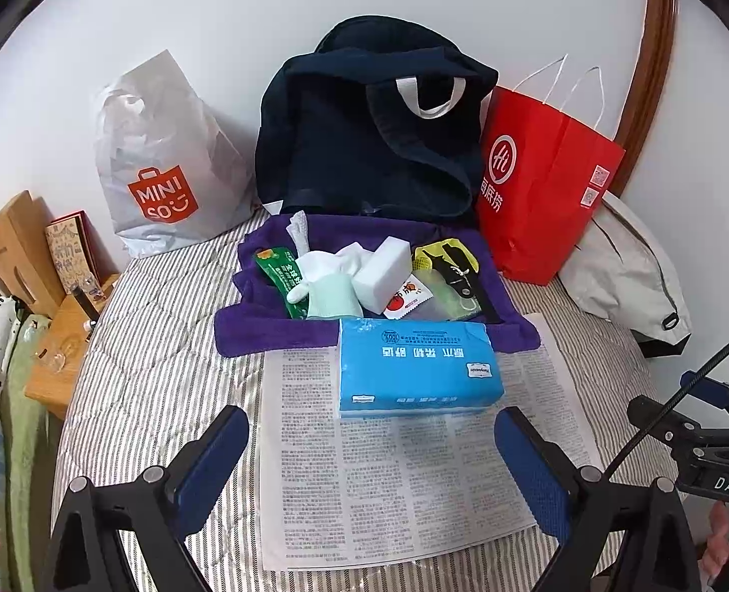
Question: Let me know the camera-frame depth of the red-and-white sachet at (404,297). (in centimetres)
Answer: around 37.1 centimetres

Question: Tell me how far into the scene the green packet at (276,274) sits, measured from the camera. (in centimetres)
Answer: around 36.5 centimetres

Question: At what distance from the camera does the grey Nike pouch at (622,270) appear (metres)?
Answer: around 0.355 metres

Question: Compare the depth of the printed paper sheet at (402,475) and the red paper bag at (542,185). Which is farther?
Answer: the red paper bag

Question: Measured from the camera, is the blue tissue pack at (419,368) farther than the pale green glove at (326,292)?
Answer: nope

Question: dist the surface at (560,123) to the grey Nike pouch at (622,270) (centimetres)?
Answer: around 24.6 centimetres

